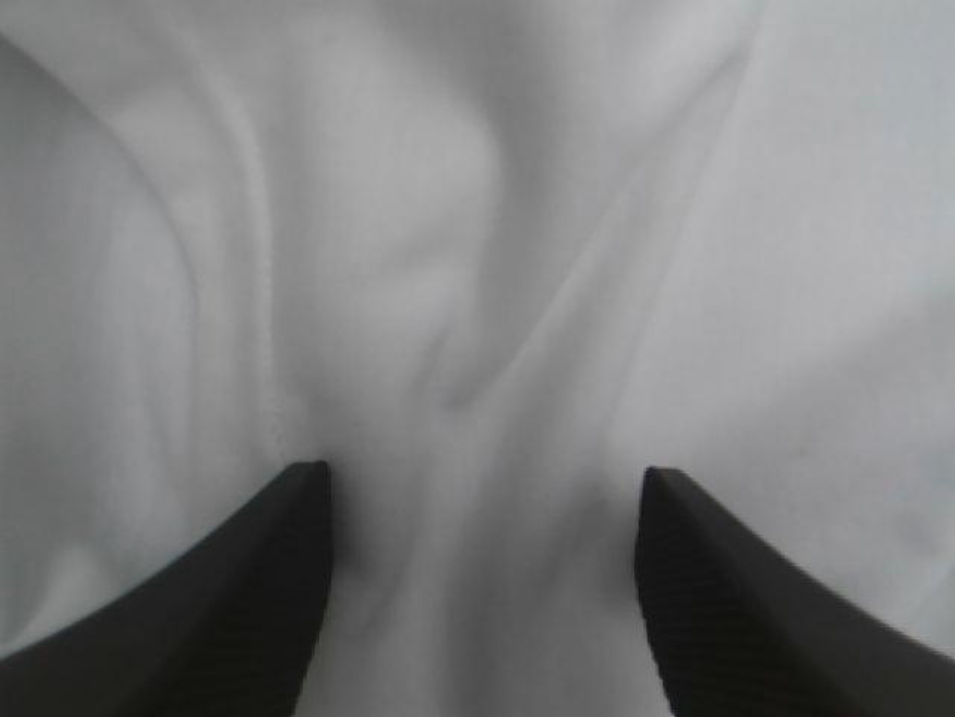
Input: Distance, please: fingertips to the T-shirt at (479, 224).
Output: I'd put it at 0.048 m.
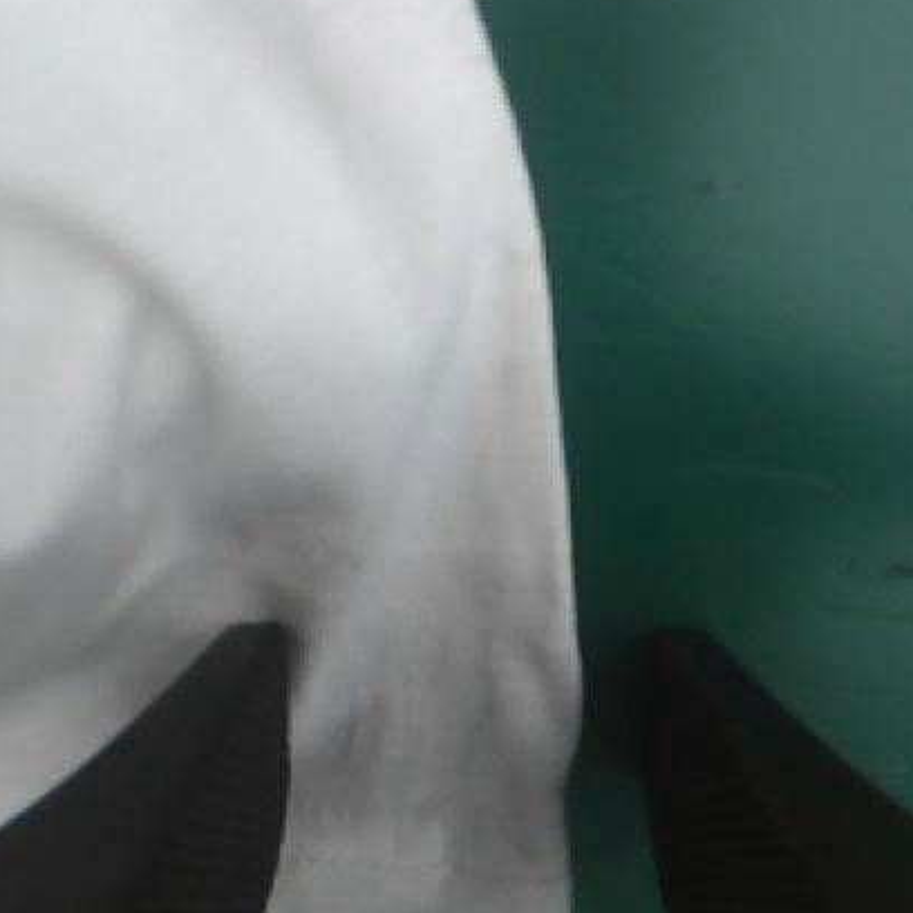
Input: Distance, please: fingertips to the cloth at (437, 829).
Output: I'd put it at 0.014 m.
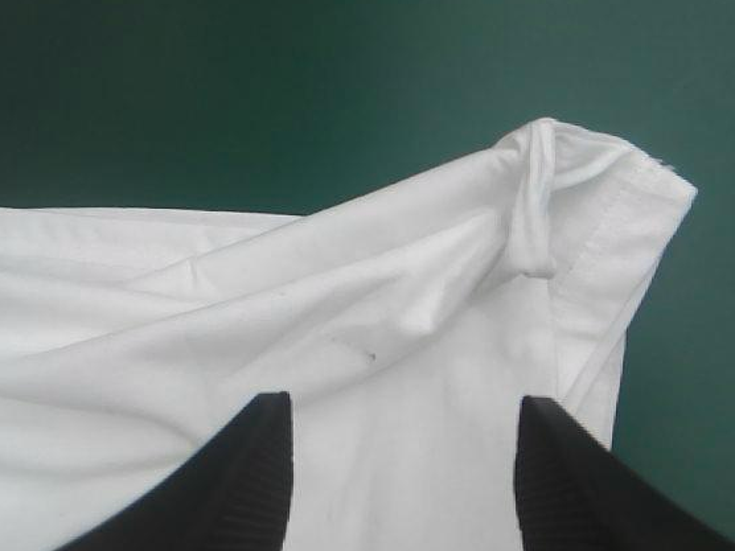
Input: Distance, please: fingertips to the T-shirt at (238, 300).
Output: I'd put it at 0.154 m.
